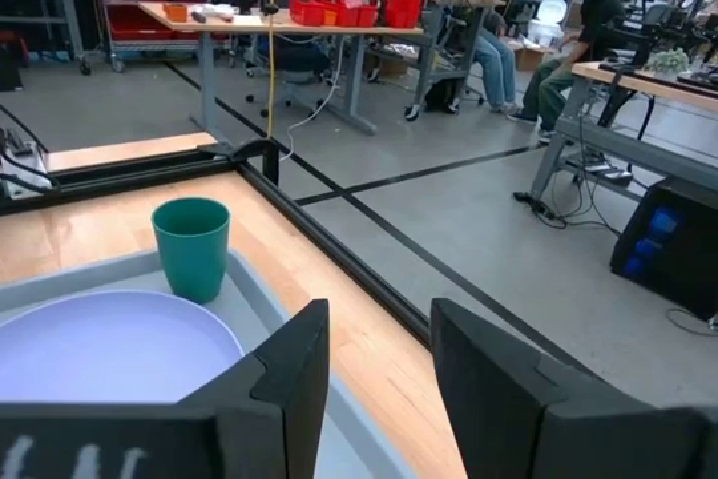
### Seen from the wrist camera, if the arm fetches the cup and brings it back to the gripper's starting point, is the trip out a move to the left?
yes

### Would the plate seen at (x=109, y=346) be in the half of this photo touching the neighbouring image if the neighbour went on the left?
yes

